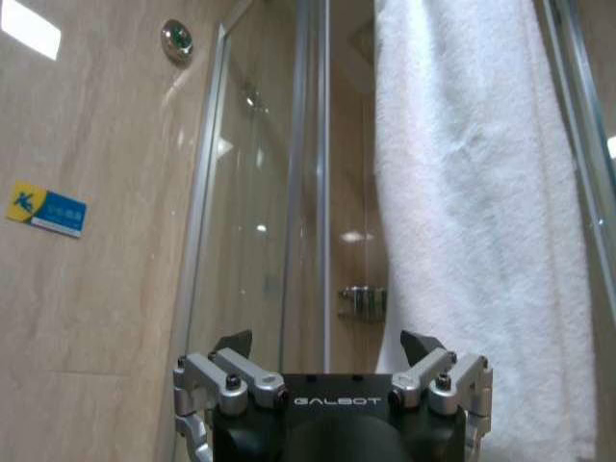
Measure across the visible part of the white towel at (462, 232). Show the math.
True size ≈ 25.0 cm
Opposite edges: (387, 243), (579, 216)
Apparent size = √((579 - 387)² + (243 - 216)²) = 194 px
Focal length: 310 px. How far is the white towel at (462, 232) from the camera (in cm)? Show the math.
Depth = focal length · true size / apparent size = 310 · 25.0 / 194 = 39.9 cm
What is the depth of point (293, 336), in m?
0.55
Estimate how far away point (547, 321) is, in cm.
34.6
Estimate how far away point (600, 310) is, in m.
0.42
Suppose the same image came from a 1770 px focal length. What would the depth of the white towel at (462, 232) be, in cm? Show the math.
Depth = focal length · true size / apparent size = 1770 · 25.0 / 194 = 228.1 cm
